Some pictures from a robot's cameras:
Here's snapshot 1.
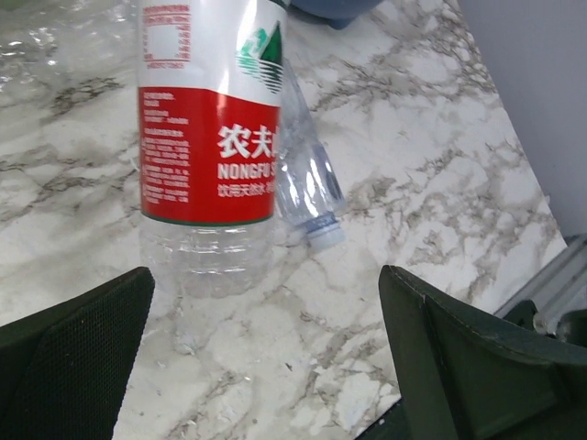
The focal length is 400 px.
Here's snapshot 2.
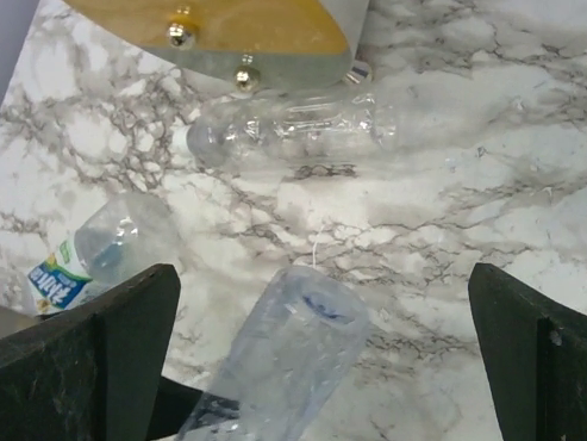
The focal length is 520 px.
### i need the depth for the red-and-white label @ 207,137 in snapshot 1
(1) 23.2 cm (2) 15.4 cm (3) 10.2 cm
2

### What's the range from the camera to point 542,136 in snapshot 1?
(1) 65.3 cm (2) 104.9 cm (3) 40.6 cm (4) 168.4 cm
1

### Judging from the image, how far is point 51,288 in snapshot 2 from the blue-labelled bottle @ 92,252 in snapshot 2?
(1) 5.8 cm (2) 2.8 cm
1

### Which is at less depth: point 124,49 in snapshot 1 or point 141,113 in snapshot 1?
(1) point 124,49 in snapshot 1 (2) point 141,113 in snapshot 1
2

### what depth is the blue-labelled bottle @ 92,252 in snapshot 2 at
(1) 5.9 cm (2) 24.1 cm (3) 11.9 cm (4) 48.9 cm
4

